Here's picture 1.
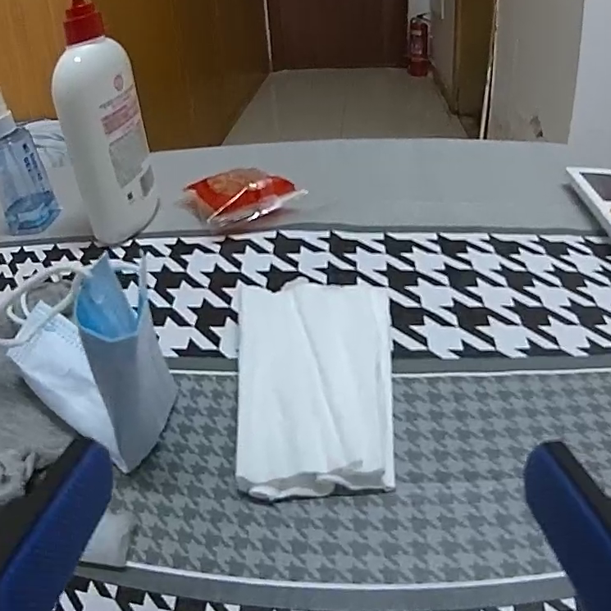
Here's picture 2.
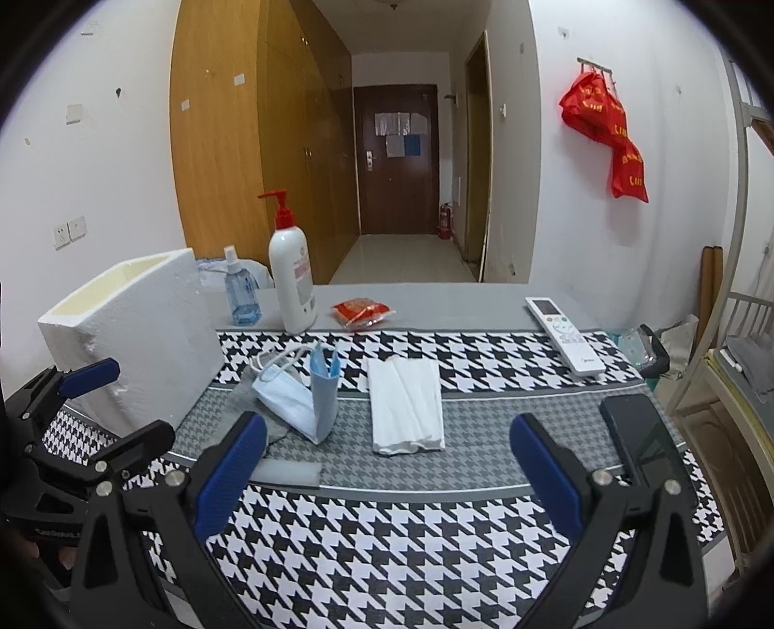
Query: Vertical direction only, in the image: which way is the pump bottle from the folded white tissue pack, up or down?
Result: up
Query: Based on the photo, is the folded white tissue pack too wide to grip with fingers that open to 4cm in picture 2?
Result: yes
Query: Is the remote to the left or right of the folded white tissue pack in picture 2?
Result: right
